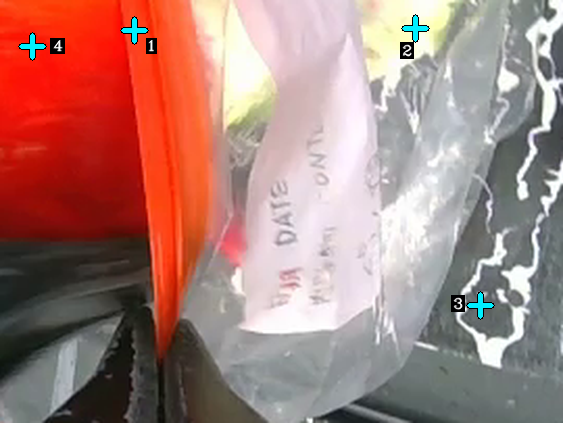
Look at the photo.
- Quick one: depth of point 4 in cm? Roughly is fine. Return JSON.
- {"answer_cm": 11}
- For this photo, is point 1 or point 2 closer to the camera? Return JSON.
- {"answer": "point 1"}
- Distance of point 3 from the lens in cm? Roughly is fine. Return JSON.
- {"answer_cm": 31}
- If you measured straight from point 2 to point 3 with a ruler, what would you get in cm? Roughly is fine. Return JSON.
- {"answer_cm": 10}
